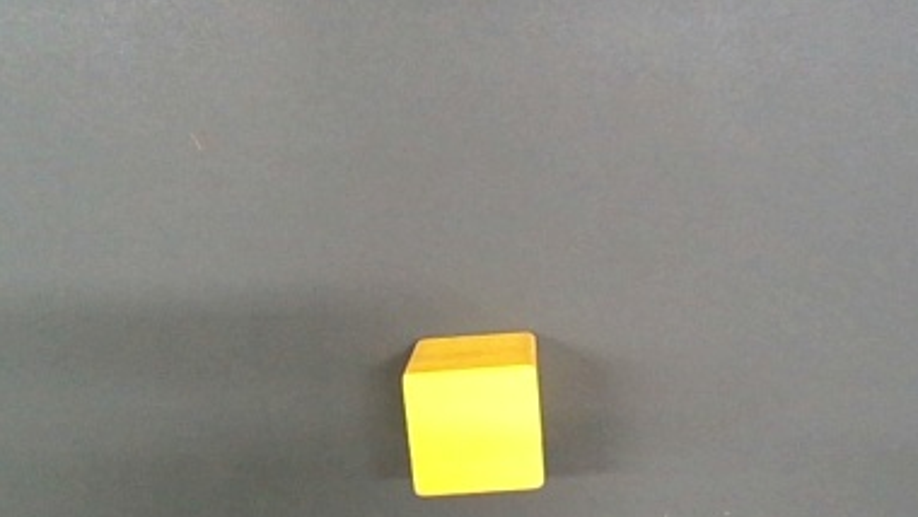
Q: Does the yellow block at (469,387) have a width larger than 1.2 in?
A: yep
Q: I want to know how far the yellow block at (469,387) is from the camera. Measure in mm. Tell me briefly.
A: The distance between the lens and the yellow block at (469,387) is 351 mm.
